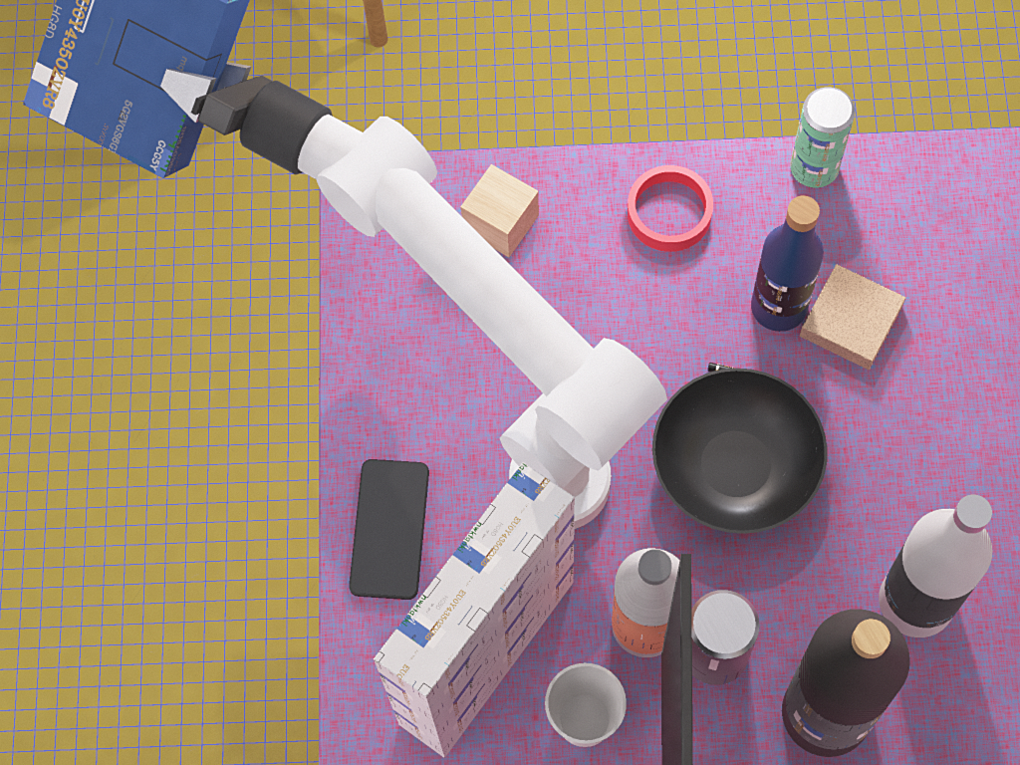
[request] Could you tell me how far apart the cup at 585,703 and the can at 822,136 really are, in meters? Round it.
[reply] 0.6
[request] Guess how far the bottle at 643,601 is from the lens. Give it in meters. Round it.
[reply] 1.8
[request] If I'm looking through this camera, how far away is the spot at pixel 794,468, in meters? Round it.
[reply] 2.1
